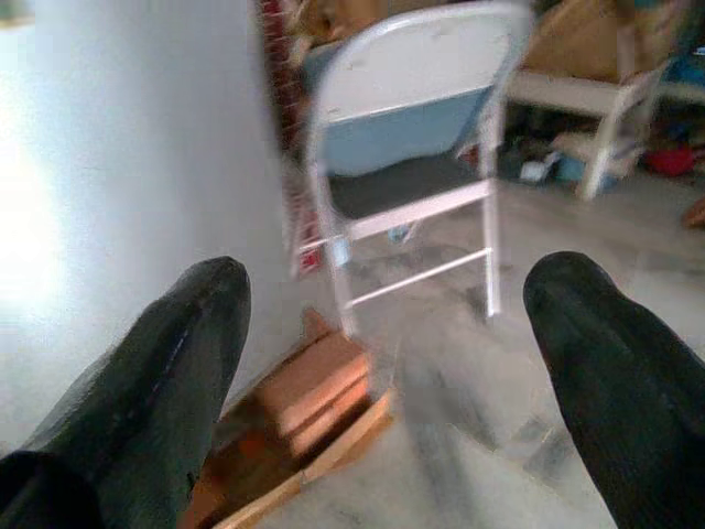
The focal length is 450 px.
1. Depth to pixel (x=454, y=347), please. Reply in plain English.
Pixel (x=454, y=347) sits 105.2 centimeters from the camera.
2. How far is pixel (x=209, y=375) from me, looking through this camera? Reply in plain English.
Measured from the camera, pixel (x=209, y=375) is 8.0 centimeters away.
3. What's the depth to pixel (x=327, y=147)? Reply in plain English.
Pixel (x=327, y=147) has a depth from the camera of 82.8 centimeters.
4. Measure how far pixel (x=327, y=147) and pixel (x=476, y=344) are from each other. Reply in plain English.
Going straight from pixel (x=327, y=147) to pixel (x=476, y=344) covers 58.1 centimeters.
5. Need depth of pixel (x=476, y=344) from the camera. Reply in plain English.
The estimated depth of pixel (x=476, y=344) from the camera is 105.7 centimeters.
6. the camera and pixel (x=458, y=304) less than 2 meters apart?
Yep
